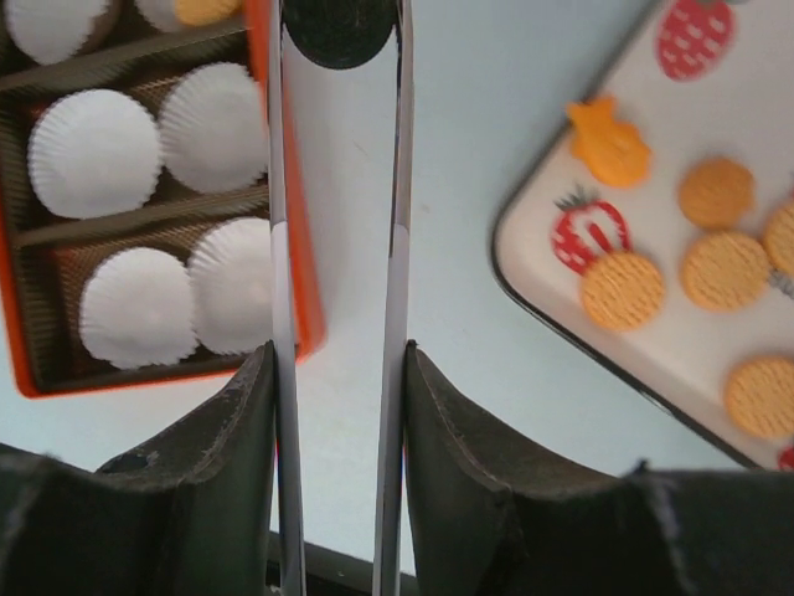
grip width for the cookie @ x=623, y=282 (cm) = 4.8
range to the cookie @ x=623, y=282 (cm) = 32.4
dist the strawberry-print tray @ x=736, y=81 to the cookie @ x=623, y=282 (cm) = 13.7
